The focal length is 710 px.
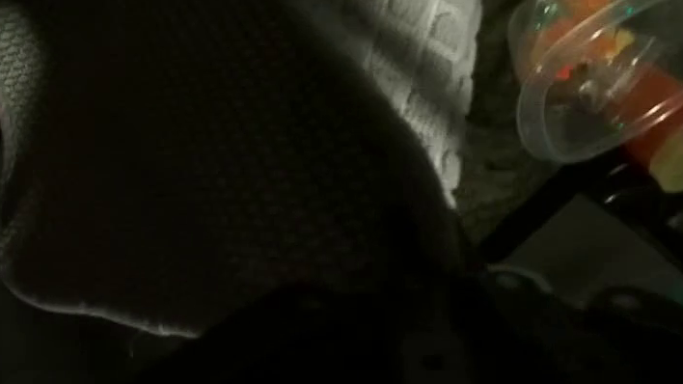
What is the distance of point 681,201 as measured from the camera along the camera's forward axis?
0.880 meters

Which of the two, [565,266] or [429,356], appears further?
[565,266]

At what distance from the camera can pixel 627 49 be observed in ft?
1.991

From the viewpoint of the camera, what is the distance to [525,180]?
30.23 inches

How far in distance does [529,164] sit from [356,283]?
62.7 centimetres

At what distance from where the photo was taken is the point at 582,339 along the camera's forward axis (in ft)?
0.352

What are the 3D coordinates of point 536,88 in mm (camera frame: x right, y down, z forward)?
(142, -76, 531)

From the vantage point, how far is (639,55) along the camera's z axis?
0.609 meters

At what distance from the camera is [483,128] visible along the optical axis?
67.1 centimetres

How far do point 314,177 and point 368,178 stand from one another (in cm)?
1.2

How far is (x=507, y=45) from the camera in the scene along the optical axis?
59.7 cm

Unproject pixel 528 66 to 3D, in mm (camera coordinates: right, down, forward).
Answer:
(141, -96, 551)

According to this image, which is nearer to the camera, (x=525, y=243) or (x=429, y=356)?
(x=429, y=356)

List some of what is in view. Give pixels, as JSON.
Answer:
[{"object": "towel", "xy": [203, 100]}]

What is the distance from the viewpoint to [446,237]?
147mm

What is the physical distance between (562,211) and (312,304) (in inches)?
27.95

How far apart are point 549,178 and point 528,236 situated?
2.90 inches

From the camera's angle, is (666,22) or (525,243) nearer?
(666,22)
